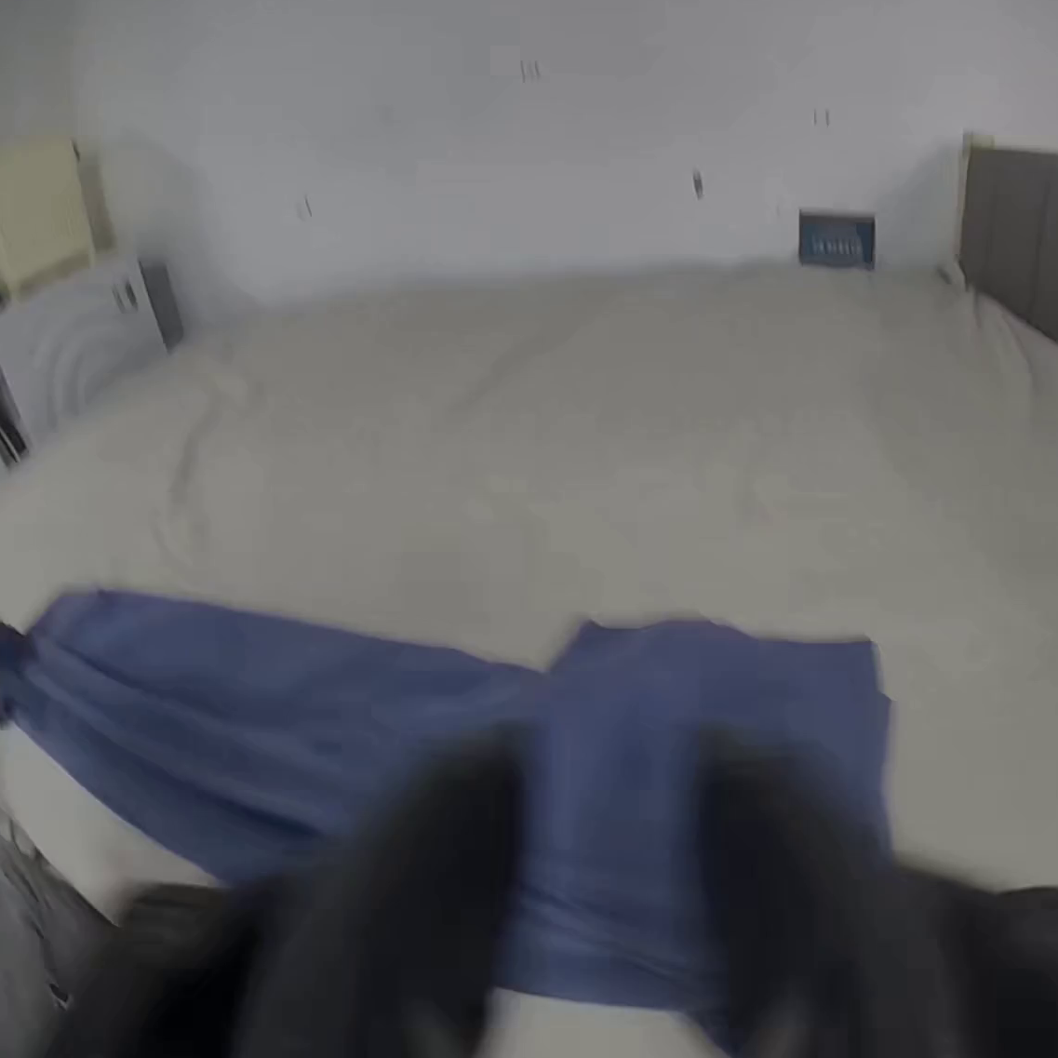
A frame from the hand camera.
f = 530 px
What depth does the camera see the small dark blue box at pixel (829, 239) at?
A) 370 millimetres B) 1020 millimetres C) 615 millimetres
B) 1020 millimetres
